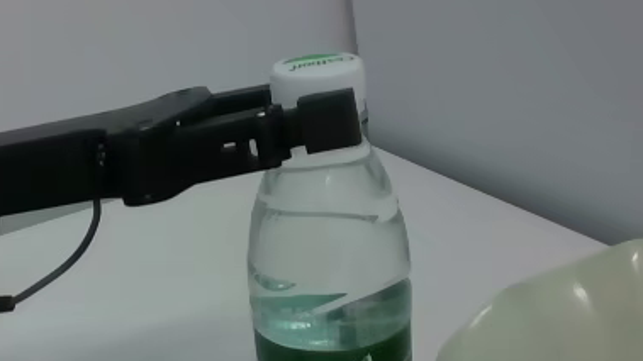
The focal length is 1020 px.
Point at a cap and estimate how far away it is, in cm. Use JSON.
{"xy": [304, 75], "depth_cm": 34.3}
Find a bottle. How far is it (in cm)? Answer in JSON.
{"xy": [331, 290], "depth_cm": 36.2}
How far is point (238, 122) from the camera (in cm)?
34.4
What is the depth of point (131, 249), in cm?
71.3
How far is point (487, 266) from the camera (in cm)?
60.4
